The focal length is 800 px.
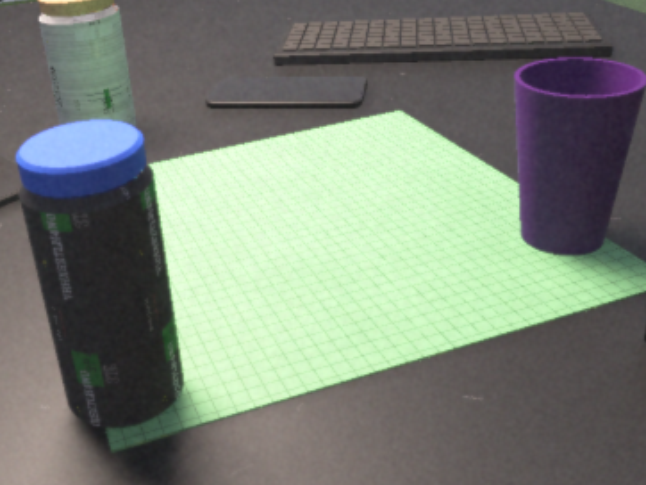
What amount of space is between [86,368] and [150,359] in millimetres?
31

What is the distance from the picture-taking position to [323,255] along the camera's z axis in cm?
53.9

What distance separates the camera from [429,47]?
0.890 meters

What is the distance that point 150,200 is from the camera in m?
0.356

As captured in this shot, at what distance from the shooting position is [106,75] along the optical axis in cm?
69.1

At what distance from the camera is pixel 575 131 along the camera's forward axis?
47.8 centimetres

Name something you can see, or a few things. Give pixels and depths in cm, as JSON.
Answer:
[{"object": "jar", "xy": [86, 54], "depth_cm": 67.4}, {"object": "keyboard", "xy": [443, 40], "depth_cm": 90.0}, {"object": "cup", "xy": [573, 148], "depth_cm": 48.5}]

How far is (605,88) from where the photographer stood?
0.522 metres

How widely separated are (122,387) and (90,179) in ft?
0.362

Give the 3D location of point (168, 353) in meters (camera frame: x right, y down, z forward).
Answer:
(-0.077, 0.055, 0.393)

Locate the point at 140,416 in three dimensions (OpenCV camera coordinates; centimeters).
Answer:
(-9.1, 8.6, 39.2)

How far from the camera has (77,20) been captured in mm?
659

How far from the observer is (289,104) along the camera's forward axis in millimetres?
781

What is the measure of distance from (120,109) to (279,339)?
349mm

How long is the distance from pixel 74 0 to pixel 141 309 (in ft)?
1.287
